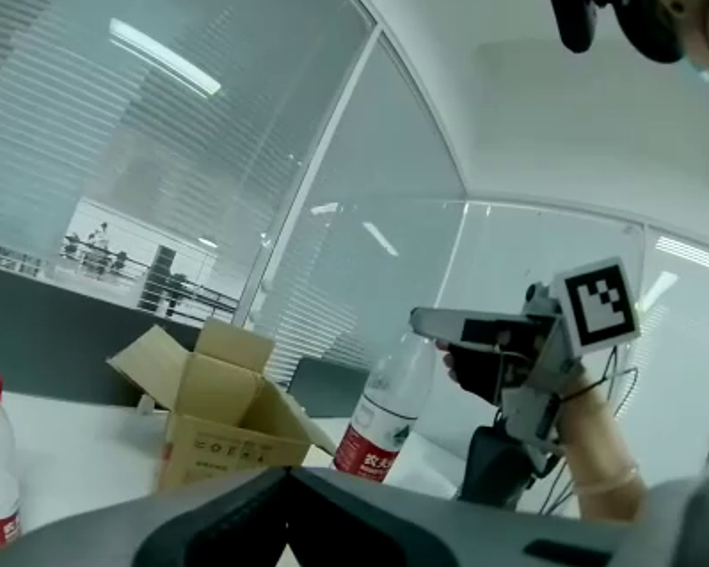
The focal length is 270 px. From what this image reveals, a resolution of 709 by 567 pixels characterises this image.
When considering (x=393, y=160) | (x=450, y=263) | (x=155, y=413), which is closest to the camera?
(x=155, y=413)

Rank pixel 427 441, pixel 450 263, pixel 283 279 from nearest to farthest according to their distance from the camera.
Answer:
pixel 283 279, pixel 427 441, pixel 450 263

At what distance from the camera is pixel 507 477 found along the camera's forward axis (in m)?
0.695

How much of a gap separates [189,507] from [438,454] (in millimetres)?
1539

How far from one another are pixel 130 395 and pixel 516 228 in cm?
211.8

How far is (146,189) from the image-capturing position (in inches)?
19.12

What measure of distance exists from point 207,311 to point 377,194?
32.00 inches

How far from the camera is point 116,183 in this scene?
1.415ft

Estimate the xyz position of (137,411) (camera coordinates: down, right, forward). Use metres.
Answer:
(0.295, -0.503, 0.446)

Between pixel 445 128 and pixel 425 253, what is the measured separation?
0.728 meters

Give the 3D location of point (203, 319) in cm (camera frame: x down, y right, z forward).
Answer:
(8.8, -40.2, 63.6)

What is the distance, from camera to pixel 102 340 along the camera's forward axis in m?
0.387

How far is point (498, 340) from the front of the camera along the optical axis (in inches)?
8.71

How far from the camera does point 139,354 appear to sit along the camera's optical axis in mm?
277

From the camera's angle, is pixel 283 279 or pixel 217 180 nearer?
pixel 217 180

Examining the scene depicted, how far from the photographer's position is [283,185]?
0.774 metres

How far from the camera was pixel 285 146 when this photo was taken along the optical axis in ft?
2.479

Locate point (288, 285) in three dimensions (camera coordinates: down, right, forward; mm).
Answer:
(3, -204, 828)

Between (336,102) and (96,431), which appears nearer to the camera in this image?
(96,431)

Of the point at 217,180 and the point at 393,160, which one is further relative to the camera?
the point at 393,160

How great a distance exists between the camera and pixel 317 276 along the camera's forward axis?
36.27 inches

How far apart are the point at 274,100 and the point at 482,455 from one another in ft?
4.240

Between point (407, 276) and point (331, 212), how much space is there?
0.652m
